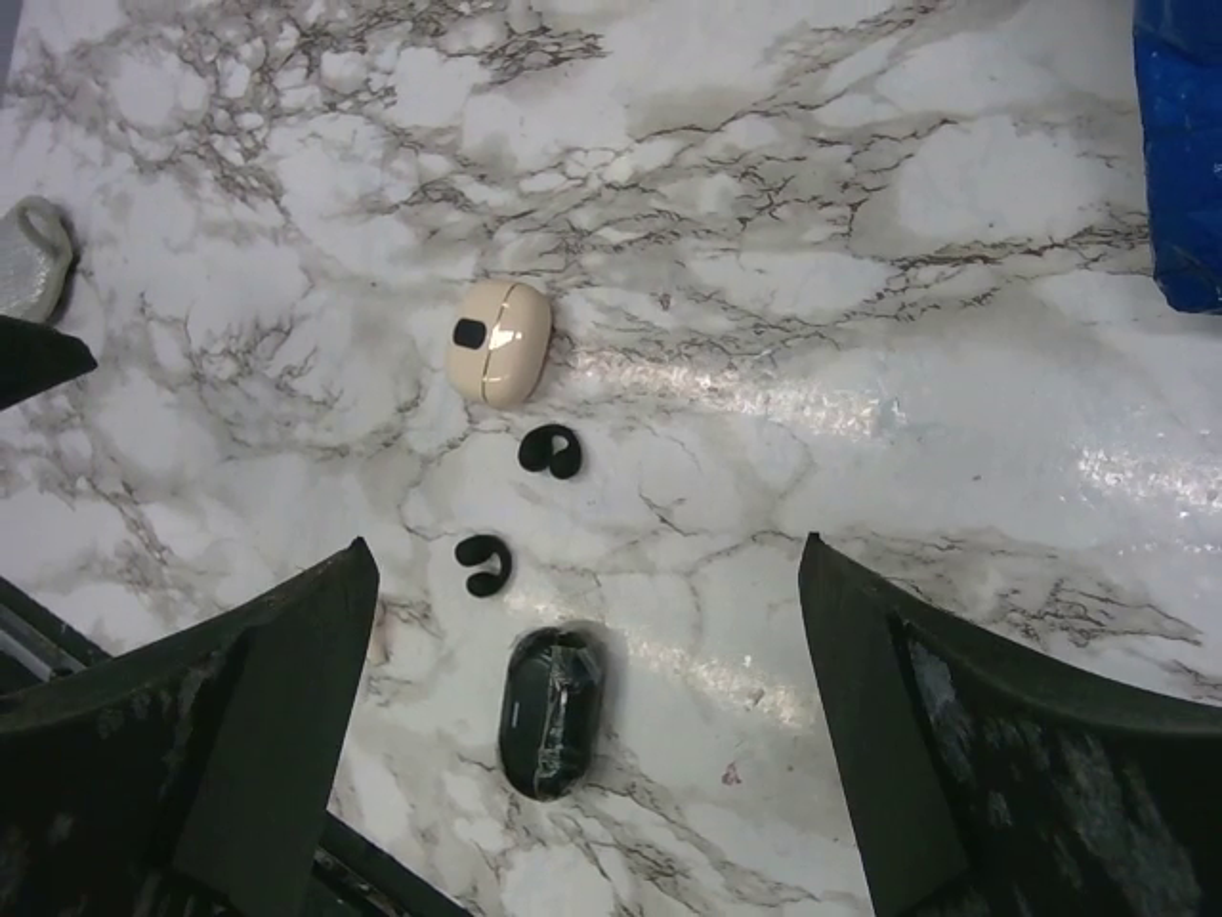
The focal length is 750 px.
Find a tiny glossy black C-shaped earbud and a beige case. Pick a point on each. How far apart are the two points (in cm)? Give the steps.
Tiny glossy black C-shaped earbud: pixel (537, 453), depth ≈ 31.4 cm
Beige case: pixel (493, 373), depth ≈ 31.1 cm
Difference in the image plane ≈ 3.8 cm
Depth difference = 31.4 - 31.1 = 0.3 cm
Straight-line distance = √(difference in the image plane² + depth difference²) = √(3.8² + 0.3²) = 3.8 cm
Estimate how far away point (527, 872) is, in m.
0.312
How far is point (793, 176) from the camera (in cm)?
28.2
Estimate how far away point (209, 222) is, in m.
0.447
